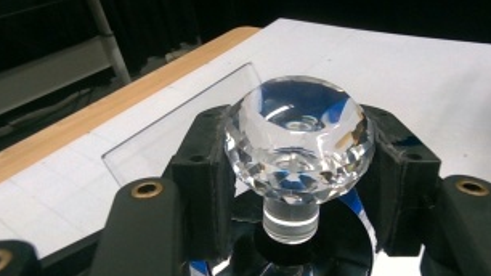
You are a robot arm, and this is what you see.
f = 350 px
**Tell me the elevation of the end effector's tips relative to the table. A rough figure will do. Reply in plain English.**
I'd estimate 14 centimeters.

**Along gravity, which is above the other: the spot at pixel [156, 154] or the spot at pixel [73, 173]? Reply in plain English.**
The spot at pixel [156, 154] is higher.

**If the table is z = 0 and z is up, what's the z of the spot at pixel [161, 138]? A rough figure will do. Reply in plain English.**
Its height is 8 centimeters.

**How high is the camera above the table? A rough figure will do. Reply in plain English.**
It's 20 centimeters up.

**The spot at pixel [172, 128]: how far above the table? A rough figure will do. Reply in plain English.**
It's 8 centimeters up.

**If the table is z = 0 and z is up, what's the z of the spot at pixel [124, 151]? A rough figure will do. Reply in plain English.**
Its height is 9 centimeters.

